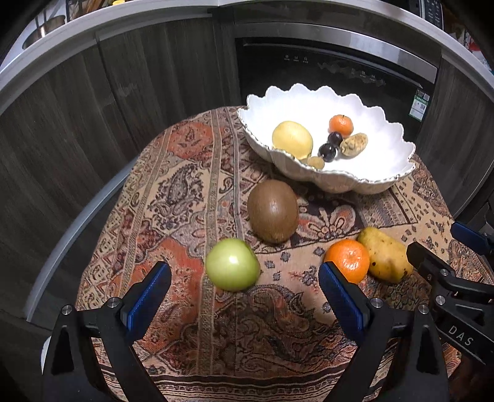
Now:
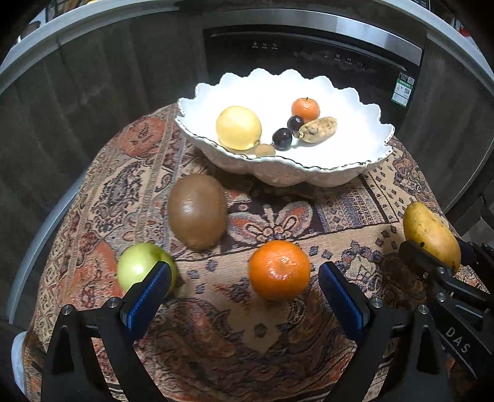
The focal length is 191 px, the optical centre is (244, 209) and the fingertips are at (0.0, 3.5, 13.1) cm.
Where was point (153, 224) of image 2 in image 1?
[224, 222]
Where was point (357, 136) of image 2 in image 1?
[384, 151]
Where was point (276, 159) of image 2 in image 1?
[341, 172]
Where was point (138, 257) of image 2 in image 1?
[233, 250]
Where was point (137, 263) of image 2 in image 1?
[232, 256]
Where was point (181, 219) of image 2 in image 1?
[270, 218]
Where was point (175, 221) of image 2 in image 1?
[263, 220]
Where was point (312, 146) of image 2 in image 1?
[349, 159]
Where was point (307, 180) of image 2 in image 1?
[354, 189]
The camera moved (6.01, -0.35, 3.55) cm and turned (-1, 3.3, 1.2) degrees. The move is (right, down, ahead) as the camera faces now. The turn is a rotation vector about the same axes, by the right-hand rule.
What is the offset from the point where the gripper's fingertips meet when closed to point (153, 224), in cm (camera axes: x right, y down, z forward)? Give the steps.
Same point in image 1: (224, 222)
Lens distortion: too large to triangulate
Depth ≈ 18.4 cm
Right of the camera ≈ -9.6 cm
Down from the camera ≈ 1.5 cm
From the fingertips = (right, down, depth) - fingertips = (-9.6, 1.5, 18.4) - (0.0, 3.5, 13.1) = (-9.6, -2.0, 5.3) cm
Would closing now pinch that exact spot? no
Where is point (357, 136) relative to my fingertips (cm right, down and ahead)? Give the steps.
Same point in image 1: (384, 151)
Lens distortion: too large to triangulate
Depth ≈ 22.7 cm
Right of the camera ≈ 16.4 cm
Down from the camera ≈ -10.7 cm
From the fingertips = (right, down, depth) - fingertips = (16.4, -10.7, 22.7) - (0.0, 3.5, 13.1) = (16.4, -14.2, 9.6) cm
Would closing now pinch that exact spot? no
